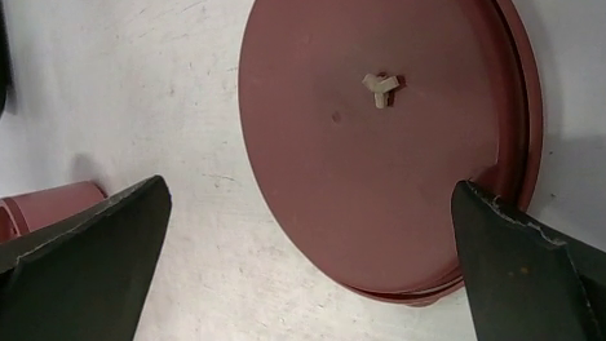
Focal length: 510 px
Operator: Camera view: the red disc lid near <384, 82> left or right of the gripper? Tell me briefly.
Robot: The red disc lid near <384, 82>? right.
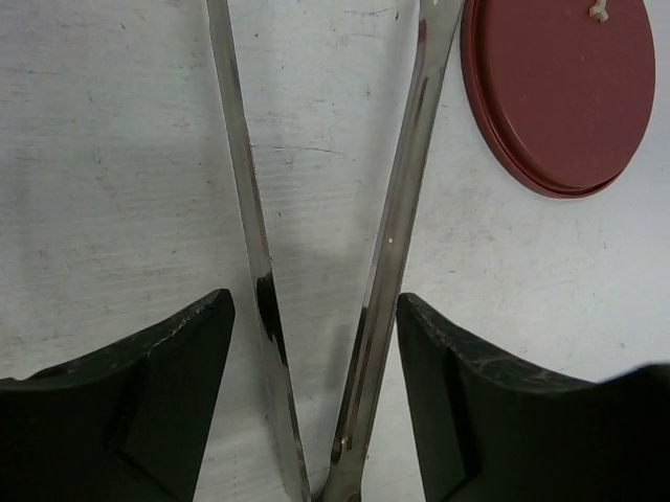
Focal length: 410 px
Operator: Camera view: the red disc lid near <561, 78> left or right of the gripper? Tell me briefly.
Robot: The red disc lid near <561, 78>? right.
